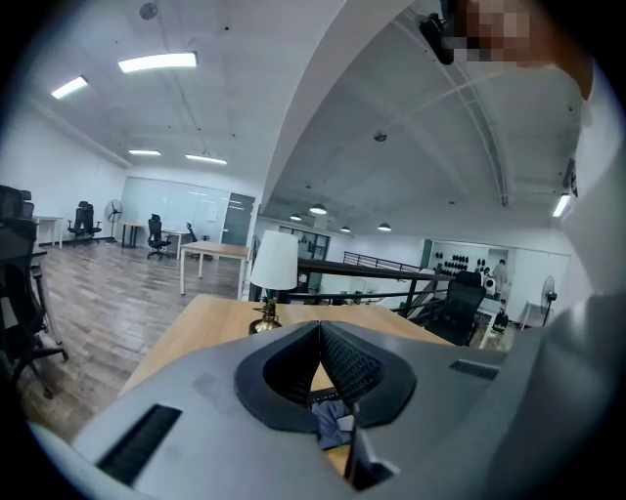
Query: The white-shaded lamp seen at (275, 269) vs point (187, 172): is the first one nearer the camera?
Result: yes
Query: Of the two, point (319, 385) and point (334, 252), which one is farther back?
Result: Point (334, 252) is further.
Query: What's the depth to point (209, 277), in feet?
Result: It's 9.1 ft away.
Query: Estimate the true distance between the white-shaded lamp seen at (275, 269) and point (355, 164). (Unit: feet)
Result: Roughly 13.2 ft.
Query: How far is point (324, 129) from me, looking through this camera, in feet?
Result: I'd estimate 8.2 ft.
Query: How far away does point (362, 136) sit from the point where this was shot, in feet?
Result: It's roughly 8.1 ft from the lens.
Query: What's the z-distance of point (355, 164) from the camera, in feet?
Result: Somewhere near 11.5 ft.
